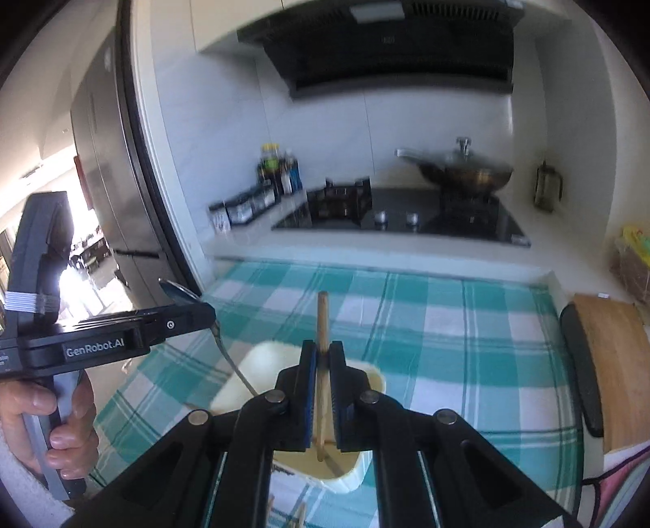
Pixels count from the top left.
the surface at column 363, row 252 z distance from camera = 57.2 cm.
the surface at column 278, row 174 z distance from camera = 102.3 cm.
the surface at column 386, row 221 z distance from camera = 66.3 cm.
the surface at column 390, row 98 z distance from camera = 76.9 cm.
the surface at column 407, row 314 z distance from camera = 45.6 cm.
the surface at column 516, row 291 z distance from camera = 42.5 cm.
